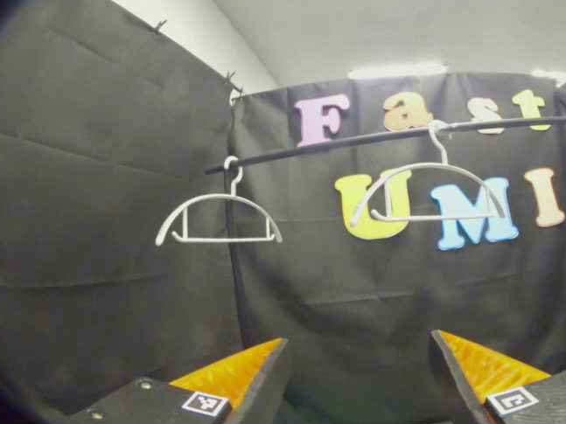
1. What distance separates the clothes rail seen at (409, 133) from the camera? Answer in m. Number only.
0.45
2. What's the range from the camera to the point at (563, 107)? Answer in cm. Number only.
72
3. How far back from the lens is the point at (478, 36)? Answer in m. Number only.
1.55
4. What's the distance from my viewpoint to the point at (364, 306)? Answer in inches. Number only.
40
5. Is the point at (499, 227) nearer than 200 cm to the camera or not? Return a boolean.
True
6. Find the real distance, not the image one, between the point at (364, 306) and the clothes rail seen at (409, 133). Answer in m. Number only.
0.81
